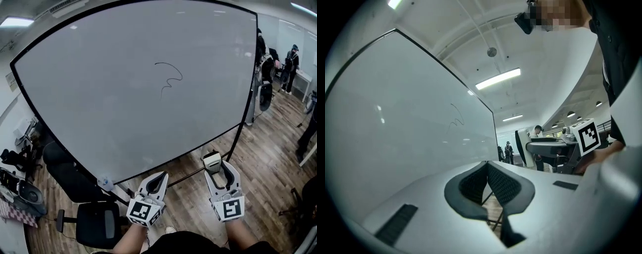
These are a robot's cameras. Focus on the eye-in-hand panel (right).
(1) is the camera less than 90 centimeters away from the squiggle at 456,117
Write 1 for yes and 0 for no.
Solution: 1
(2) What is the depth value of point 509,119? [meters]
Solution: The camera is 5.592 meters from point 509,119.
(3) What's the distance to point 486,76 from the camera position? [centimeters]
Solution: Looks like 243.8 centimeters.
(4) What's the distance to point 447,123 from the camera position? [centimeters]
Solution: That's 35.4 centimeters.
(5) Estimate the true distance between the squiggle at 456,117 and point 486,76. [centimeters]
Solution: About 268.0 centimeters, straight-line.
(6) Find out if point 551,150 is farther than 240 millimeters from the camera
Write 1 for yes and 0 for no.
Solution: 0
